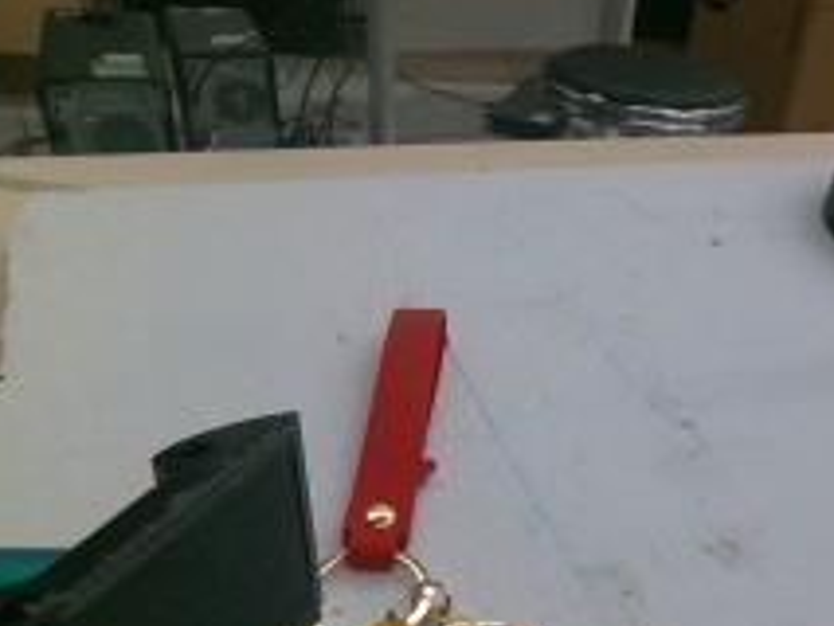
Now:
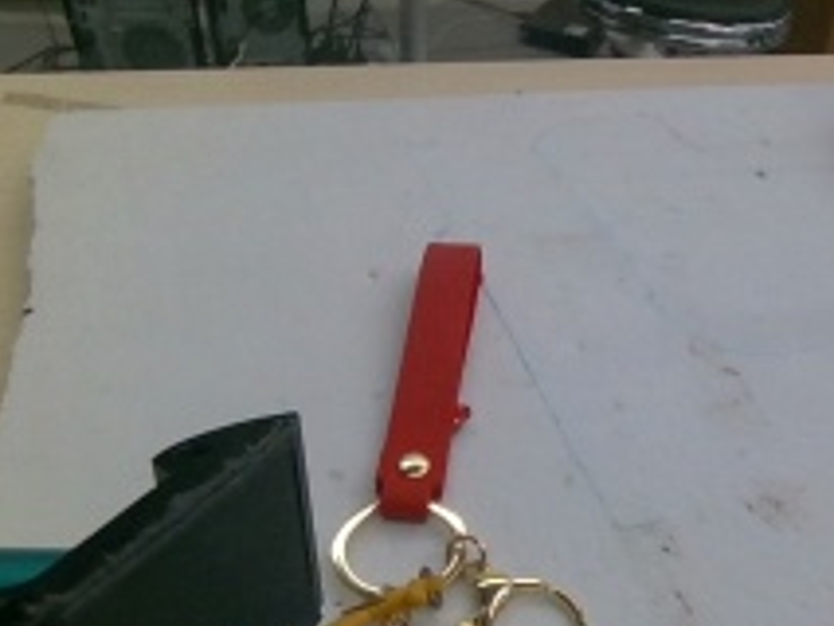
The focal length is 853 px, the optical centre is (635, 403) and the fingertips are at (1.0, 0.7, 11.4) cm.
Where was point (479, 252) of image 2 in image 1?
[444, 316]
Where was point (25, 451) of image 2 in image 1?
out of view
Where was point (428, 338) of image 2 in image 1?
[395, 397]
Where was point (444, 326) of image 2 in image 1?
[410, 385]
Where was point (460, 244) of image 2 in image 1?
[425, 310]
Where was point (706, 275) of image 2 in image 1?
[664, 336]
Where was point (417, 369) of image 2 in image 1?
[383, 426]
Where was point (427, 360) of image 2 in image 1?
[393, 417]
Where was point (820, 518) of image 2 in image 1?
[776, 559]
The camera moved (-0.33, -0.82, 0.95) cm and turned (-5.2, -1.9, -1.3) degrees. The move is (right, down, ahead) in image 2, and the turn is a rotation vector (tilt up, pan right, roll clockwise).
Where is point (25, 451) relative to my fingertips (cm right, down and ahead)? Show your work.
Same point in image 1: out of view, so can't triangulate
Estimated depth ≈ 20.7 cm
Right of the camera ≈ -15.0 cm
Down from the camera ≈ 1.2 cm
From the fingertips = (right, down, depth) - fingertips = (-15.0, 1.2, 20.7) - (1.0, 0.7, 11.4) = (-16.0, 0.5, 9.3) cm
Would closing now pinch that exact spot? no
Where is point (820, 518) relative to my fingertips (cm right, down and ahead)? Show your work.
Same point in image 1: (776, 559)
Lens distortion: small
With the camera's turn undone = (776, 559) rotated by (5.2, 1.9, 1.3) degrees = (801, 484)
Parallax in y = 484 - 518 = -34 px
Pixels from centre = 484 - 403 = 81 px
Depth = (focal length × move down - pixels from centre × move ahead) / parallax = (853 × (-0.82) - 81 × 0.95) / (-34) = (-699.46 - 76.95) / (-34) = -776.41 / (-34) = 22.8 cm
Right of the camera = (x - centre x) × depth / focal length = (820 - 635) × 22.8 / 853 = 4.9 cm
Down from the camera = (y - centre y) × depth / focal length = (518 - 403) × 22.8 / 853 = 3.1 cm
From the fingertips = (right, down, depth) - fingertips = (4.9, 3.1, 22.8) - (1.0, 0.7, 11.4) = (3.9, 2.4, 11.4) cm
Would closing now pinch that exact spot? no
